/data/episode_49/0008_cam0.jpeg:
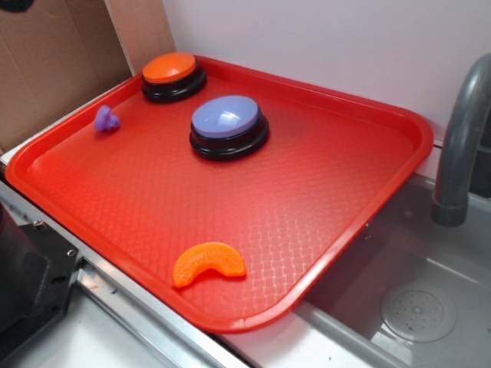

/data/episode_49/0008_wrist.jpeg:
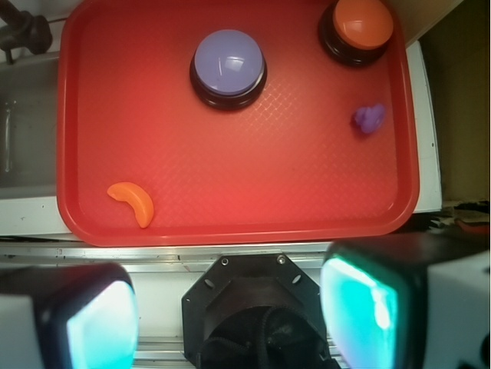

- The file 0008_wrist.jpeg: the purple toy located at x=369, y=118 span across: 1.4 in
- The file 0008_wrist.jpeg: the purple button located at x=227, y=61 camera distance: 10.8 in
